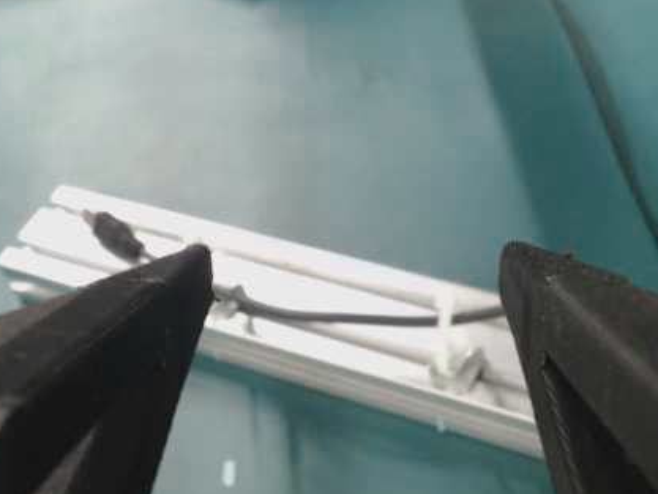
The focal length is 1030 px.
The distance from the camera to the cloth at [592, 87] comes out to 0.587 m.
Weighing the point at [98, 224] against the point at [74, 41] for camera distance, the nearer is the point at [98, 224].
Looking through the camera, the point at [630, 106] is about 0.568 m away.
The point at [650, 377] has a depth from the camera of 0.089 m.
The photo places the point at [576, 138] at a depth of 0.556 m.
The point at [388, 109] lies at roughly 0.604 m from the camera.
